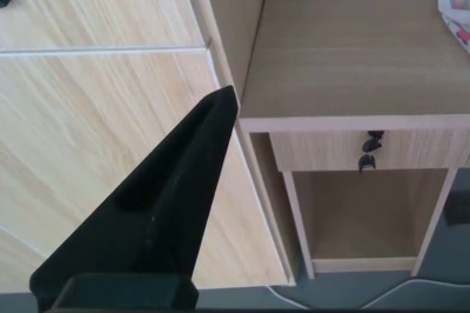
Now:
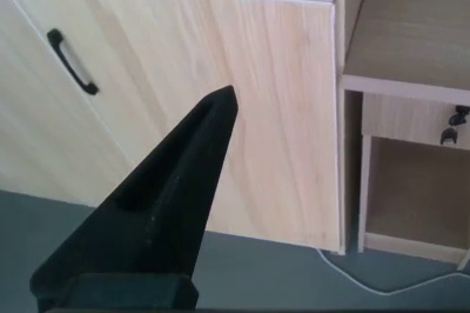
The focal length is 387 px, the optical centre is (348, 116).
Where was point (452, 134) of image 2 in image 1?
[369, 160]
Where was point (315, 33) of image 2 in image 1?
[196, 81]
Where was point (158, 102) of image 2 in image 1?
[34, 174]
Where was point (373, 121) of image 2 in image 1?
[287, 158]
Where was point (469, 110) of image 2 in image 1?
[382, 133]
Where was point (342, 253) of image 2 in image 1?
[292, 284]
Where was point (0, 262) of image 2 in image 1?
out of view
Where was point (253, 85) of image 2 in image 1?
[142, 142]
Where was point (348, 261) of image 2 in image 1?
[301, 291]
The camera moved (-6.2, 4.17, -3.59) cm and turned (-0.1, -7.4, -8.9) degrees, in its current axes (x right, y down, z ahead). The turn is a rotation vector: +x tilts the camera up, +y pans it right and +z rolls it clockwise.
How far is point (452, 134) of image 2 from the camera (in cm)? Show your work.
Match in image 1: (369, 160)
Lens distortion: small
Corrected for the turn = (369, 160) rotated by (0.1, 7.4, 8.9) degrees = (412, 167)
Disparity in x = 412 - 452 = -40 px
Pixels from centre = 412 - 348 = 64 px
Depth = (focal length · move right - pixels from centre · move ahead) / disparity = (387 · (-6.2) - 64 · (-3.59)) / (-40) = (-2399.4 - (-229.76)) / (-40) = -2169.64 / (-40) = 54.2 cm
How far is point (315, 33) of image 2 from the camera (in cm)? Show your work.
Match in image 1: (196, 81)
Lens distortion: small
Corrected for the turn = (196, 81) rotated by (0.1, 7.4, 8.9) degrees = (258, 63)
Disparity in x = 258 - 315 = -57 px
Pixels from centre = 258 - 348 = -90 px
Depth = (focal length · move right - pixels from centre · move ahead) / disparity = (387 · (-6.2) - (-90) · (-3.59)) / (-57) = (-2399.4 - 323.1) / (-57) = -2722.5 / (-57) = 47.8 cm
